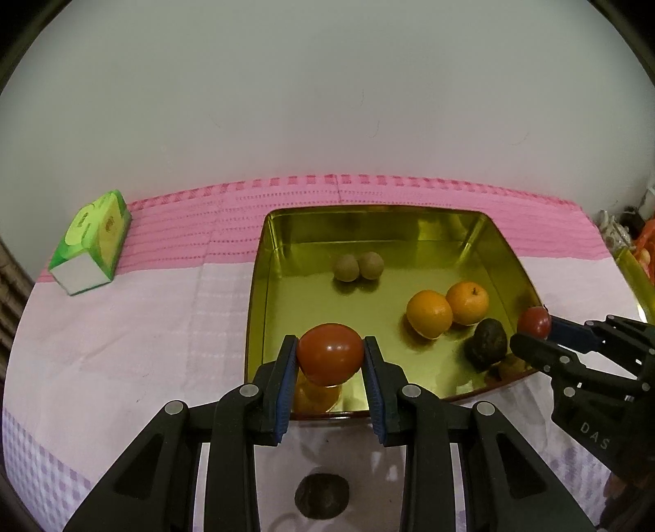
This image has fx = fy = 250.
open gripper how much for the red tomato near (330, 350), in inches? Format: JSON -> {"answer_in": 1.1}
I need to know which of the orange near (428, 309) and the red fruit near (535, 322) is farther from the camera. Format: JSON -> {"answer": "orange"}
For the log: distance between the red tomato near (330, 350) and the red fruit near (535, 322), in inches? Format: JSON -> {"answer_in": 5.4}
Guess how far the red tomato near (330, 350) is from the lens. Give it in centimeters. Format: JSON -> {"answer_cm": 9.9}
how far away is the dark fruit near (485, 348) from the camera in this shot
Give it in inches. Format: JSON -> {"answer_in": 6.4}
